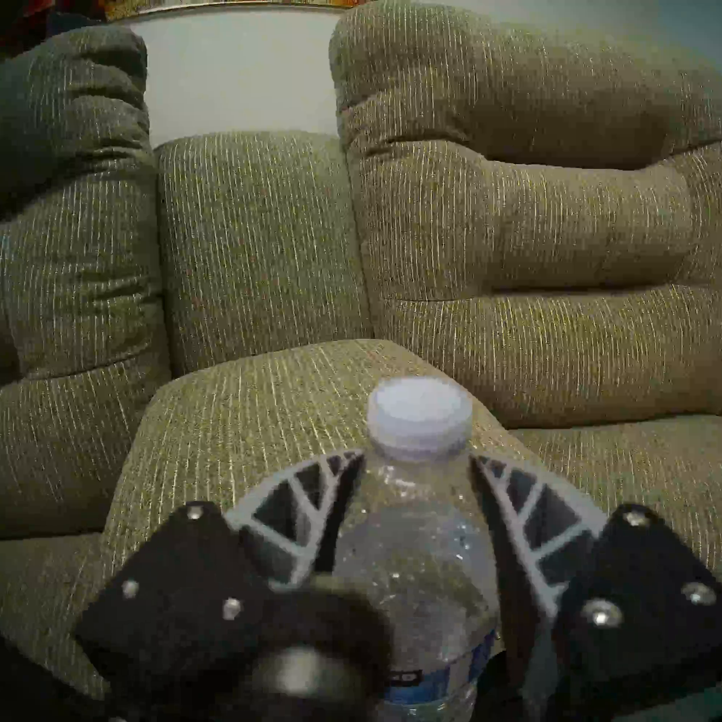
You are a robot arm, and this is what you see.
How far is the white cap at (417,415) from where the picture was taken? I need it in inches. 3.6
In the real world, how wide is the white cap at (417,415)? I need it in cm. 2.7
